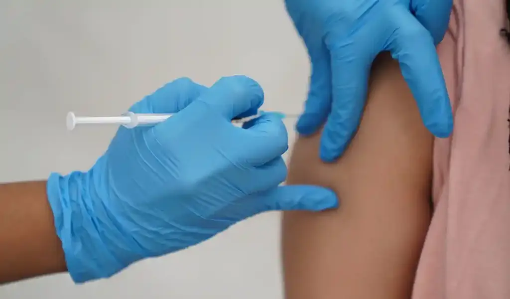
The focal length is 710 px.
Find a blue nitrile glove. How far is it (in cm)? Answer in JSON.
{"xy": [176, 180], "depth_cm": 45.9}
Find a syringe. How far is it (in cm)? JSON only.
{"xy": [141, 119], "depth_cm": 46.5}
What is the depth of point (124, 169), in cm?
47.9
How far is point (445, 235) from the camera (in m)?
0.478
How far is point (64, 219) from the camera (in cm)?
48.0
